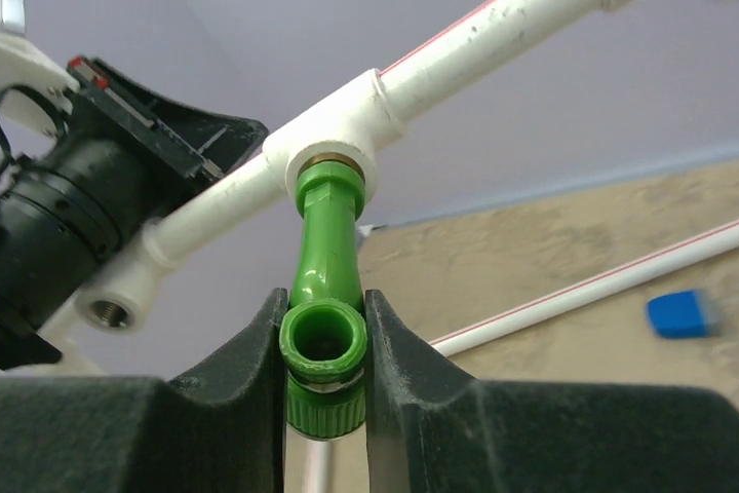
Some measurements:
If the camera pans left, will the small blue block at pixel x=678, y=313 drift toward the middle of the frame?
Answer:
No.
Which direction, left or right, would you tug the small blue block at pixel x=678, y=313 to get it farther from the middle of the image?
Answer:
Right.
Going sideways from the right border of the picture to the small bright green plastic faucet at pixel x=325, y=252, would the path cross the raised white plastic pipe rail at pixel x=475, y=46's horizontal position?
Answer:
Yes.
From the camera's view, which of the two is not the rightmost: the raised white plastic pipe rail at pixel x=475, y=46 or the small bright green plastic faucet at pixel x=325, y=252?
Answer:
The small bright green plastic faucet.
